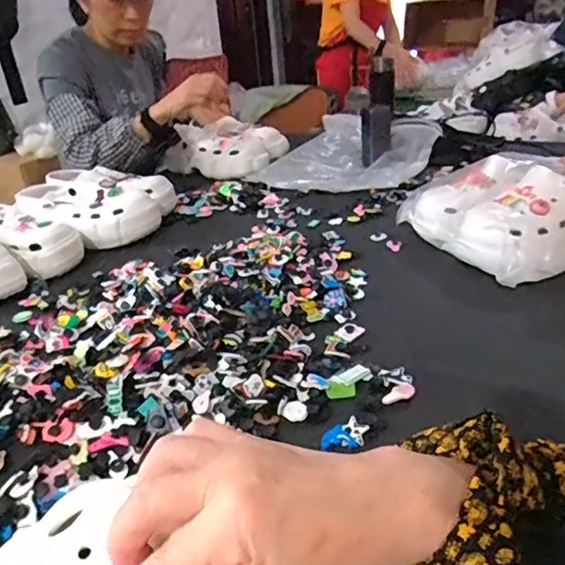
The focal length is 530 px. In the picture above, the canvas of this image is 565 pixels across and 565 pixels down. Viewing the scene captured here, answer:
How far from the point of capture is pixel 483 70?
2.212m

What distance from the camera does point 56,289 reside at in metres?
0.802

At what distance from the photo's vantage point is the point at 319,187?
1077 mm

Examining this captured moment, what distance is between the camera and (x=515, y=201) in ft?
2.339

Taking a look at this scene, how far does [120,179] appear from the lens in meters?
0.996

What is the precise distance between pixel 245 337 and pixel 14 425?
0.248 meters

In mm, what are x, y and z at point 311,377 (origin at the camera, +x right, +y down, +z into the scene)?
(29, 96, 530)

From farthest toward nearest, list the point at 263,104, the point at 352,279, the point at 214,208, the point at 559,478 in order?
1. the point at 263,104
2. the point at 214,208
3. the point at 352,279
4. the point at 559,478

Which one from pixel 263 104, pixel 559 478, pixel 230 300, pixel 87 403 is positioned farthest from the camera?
pixel 263 104

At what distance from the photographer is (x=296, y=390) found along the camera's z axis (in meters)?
0.522

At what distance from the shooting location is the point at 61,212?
0.933 meters

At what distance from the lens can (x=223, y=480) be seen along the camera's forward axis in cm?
22.7

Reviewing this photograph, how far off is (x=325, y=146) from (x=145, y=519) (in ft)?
3.812

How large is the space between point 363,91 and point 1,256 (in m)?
1.192

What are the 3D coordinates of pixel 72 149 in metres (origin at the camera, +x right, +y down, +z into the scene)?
(-0.463, -0.293, 1.163)

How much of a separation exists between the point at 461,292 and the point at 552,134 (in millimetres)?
1176

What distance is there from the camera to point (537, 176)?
2.354 feet

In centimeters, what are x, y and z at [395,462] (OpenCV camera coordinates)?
(5.5, 8.8, 25.6)

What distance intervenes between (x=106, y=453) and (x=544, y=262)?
1.854 feet

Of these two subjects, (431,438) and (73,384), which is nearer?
(431,438)

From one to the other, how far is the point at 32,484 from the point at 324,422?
0.253 metres

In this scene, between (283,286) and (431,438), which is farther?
(283,286)

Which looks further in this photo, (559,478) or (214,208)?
(214,208)
